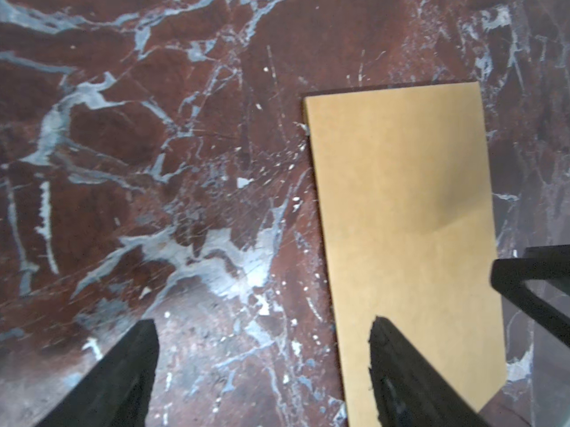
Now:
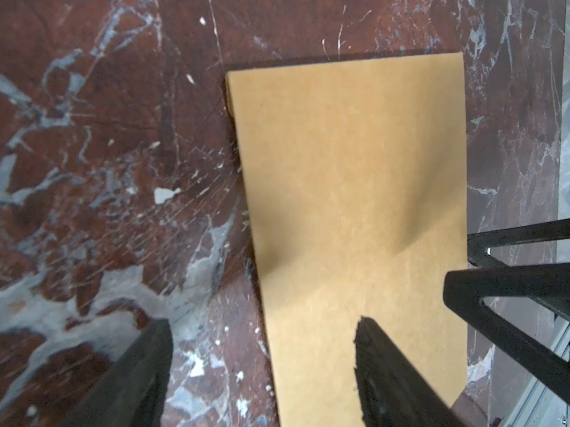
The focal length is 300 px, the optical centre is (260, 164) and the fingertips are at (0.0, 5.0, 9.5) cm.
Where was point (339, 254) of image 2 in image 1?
[381, 230]
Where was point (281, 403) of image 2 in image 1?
[340, 339]
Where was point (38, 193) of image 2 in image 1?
[175, 176]
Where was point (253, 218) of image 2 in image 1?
[320, 196]
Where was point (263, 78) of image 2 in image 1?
[327, 101]
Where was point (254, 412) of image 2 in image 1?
[305, 354]
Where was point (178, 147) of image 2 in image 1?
[251, 151]
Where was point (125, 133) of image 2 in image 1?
[221, 141]
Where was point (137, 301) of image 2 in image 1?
[227, 253]
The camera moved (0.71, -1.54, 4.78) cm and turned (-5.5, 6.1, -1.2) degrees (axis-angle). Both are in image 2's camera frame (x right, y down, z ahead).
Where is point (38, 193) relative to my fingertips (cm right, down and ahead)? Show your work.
Match in image 1: (175, 176)
Lens distortion: small
With the camera's turn undone = (175, 176) rotated by (5.5, -6.1, 1.2) degrees = (139, 145)
Disparity in x = 139 - 38 = 101 px
Pixels from centre = 139 - 260 = -121 px
Depth = (focal length * move right - pixels from centre * move ahead) / disparity = (300 * 0.71 - (-121) * 4.78) / 101 = (213 - (-578.38)) / 101 = 791.38 / 101 = 7.8 cm
Right of the camera = (x - centre x) * depth / focal length = (38 - 260) * 7.8 / 300 = -5.8 cm
Down from the camera = (y - centre y) * depth / focal length = (193 - 164) * 7.8 / 300 = 0.8 cm
Offset = (right, down, depth) - fingertips = (-5.8, 0.8, 7.8) - (0.0, 5.0, 9.5) = (-5.8, -4.2, -1.7) cm
Is that point where the fingertips would close? no
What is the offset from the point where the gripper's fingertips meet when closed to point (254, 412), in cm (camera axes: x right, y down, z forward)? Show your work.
Match in image 1: (305, 354)
Lens distortion: small
With the camera's turn undone = (305, 354) rotated by (5.5, -6.1, 1.2) degrees = (268, 315)
Disparity in y = 315 - 412 = -97 px
Pixels from centre = 315 - 164 = 151 px
Depth = (focal length * move down - pixels from centre * move ahead) / disparity = (300 * (-1.54) - 151 * 4.78) / (-97) = (-462 - 721.78) / (-97) = -1183.78 / (-97) = 12.2 cm
Right of the camera ≈ -0.2 cm
Down from the camera ≈ 9.4 cm
Offset = (right, down, depth) - fingertips = (-0.2, 9.4, 12.2) - (0.0, 5.0, 9.5) = (-0.2, 4.4, 2.7) cm
Is that point where the fingertips would close? no
